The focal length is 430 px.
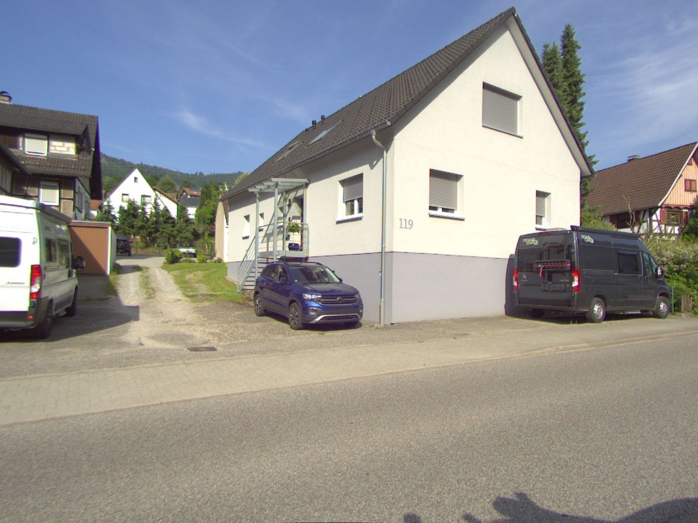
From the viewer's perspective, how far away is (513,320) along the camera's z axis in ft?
38.6

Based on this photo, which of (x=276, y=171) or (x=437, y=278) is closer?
(x=437, y=278)

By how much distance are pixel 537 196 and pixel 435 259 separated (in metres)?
5.51

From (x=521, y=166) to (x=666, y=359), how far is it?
8381 millimetres

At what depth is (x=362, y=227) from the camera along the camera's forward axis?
12128 millimetres

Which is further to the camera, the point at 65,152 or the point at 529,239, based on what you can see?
the point at 65,152

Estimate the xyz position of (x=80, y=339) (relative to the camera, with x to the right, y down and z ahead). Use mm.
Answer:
(-5218, 1461, 8177)

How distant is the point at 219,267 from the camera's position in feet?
80.9

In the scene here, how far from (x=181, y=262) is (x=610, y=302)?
23.2 metres

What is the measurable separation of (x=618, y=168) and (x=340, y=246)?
37.6 metres

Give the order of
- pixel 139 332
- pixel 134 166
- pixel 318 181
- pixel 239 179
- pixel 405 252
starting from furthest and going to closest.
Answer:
pixel 134 166 → pixel 239 179 → pixel 318 181 → pixel 405 252 → pixel 139 332

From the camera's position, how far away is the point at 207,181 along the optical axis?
68.1m

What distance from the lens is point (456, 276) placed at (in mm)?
12570

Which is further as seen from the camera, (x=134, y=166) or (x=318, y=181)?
(x=134, y=166)

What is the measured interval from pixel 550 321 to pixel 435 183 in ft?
15.6

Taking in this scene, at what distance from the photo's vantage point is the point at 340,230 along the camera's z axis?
13.1m

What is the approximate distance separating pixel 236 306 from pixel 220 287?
521 centimetres

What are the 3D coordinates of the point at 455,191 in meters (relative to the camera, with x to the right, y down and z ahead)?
(3.12, -1.96, 12.78)

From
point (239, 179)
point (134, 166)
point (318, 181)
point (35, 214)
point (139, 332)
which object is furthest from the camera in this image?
point (134, 166)

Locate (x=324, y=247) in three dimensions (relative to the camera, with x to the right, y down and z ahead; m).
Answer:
(-0.80, -0.44, 13.92)

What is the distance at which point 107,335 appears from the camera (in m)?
8.72

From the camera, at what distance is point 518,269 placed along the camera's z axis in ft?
42.4

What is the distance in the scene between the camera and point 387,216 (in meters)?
11.2
